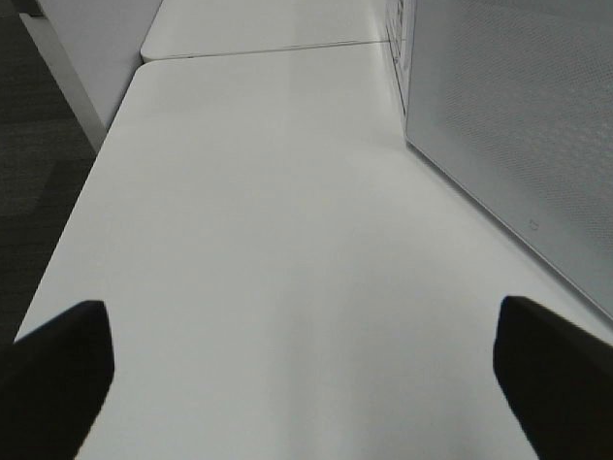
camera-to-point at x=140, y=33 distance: 721 mm
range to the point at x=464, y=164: 448 mm
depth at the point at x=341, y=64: 646 mm
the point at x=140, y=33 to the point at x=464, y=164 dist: 540 mm
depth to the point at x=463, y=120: 421 mm
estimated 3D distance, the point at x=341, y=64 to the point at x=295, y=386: 446 mm
